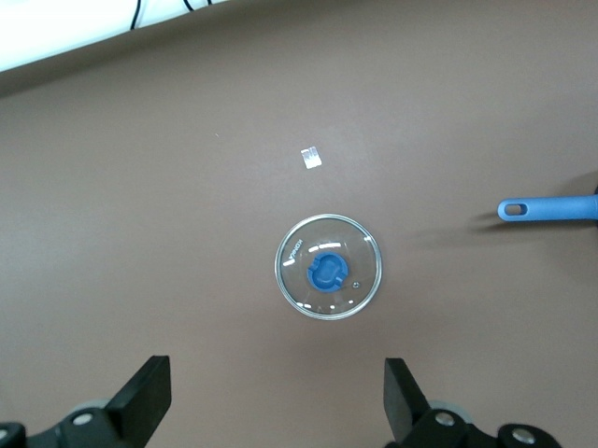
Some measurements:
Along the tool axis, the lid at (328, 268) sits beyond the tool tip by 38.9 cm.
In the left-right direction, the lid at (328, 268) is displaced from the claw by 5.0 cm to the right.
